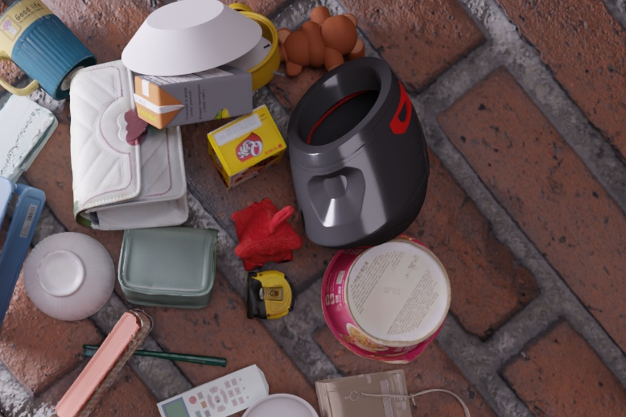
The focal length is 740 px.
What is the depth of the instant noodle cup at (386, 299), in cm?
96.8
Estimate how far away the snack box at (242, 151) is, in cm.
95.0
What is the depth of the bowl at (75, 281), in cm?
94.8
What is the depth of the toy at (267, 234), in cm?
94.1
